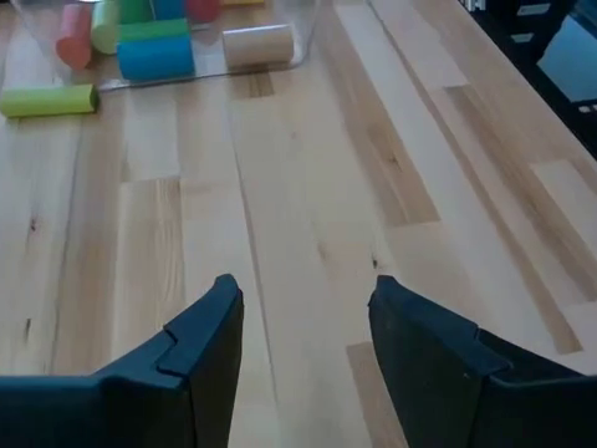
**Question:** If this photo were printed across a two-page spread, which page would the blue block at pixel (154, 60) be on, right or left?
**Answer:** left

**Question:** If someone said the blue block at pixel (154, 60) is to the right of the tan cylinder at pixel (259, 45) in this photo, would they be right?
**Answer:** no

